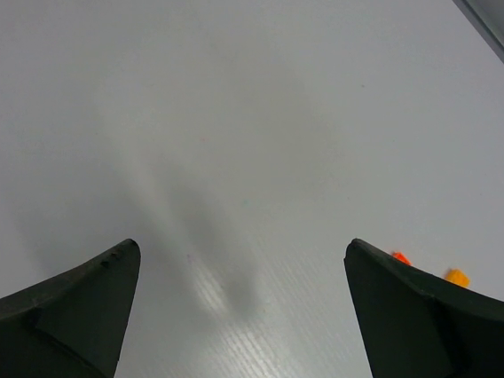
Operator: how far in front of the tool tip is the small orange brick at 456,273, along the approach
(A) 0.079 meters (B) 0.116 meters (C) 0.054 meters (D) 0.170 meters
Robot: A
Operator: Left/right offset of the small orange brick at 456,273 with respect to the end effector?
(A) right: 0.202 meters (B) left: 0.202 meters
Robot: A
